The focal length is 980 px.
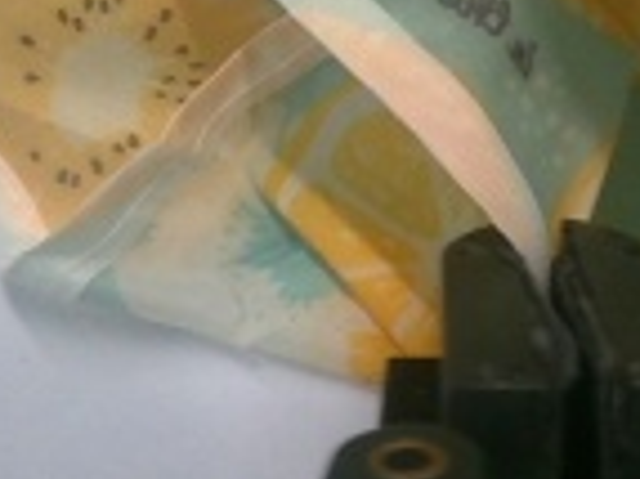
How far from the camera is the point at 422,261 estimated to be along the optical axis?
0.118 metres

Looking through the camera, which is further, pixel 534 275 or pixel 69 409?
pixel 69 409

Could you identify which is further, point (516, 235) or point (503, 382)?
point (516, 235)

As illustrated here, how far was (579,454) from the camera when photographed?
79 millimetres

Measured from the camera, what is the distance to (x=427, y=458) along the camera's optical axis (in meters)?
0.070

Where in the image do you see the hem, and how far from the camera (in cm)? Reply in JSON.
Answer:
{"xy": [409, 91], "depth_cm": 9.9}

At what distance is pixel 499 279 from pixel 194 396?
43 millimetres

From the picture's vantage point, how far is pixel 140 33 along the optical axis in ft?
0.450

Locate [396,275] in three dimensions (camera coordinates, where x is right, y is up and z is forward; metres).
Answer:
(0.010, -0.005, 0.123)

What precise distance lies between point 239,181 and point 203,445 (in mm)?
35

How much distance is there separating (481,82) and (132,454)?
6.7cm

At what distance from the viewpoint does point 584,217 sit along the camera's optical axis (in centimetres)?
10.8

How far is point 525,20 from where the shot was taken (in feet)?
0.334

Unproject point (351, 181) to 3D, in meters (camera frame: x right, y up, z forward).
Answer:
(0.004, 0.007, 0.122)

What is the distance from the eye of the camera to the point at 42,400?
13.5cm

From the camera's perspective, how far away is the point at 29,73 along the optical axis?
0.145 metres

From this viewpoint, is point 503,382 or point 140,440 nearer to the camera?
point 503,382
